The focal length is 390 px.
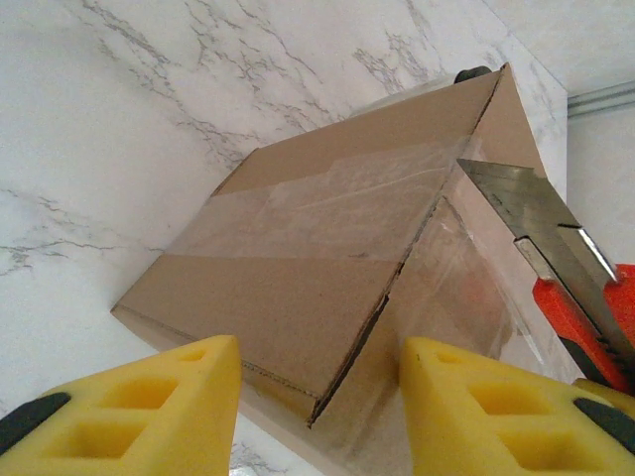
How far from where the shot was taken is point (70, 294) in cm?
18.7

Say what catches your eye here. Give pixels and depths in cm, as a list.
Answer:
- knife [516, 203]: 9.7 cm

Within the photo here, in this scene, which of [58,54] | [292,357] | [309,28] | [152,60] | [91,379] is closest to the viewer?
[91,379]

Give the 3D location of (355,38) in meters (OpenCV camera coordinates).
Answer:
(0.034, -0.168, 0.327)

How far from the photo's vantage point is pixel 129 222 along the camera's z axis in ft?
0.68

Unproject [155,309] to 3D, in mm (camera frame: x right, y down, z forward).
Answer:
(-68, 31, 163)

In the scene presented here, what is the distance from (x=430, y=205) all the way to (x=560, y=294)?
43 millimetres

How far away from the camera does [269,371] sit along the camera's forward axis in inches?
3.67

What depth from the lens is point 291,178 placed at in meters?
0.17

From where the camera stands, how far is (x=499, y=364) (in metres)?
0.07

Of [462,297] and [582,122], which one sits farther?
[582,122]

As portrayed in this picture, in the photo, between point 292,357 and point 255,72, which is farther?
point 255,72

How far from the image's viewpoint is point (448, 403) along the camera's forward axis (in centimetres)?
6.3

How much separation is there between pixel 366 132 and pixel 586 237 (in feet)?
0.30

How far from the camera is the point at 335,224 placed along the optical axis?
0.12 m

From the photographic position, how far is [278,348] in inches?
3.82

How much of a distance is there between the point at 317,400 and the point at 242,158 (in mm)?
199

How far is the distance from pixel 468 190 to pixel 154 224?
0.17 m
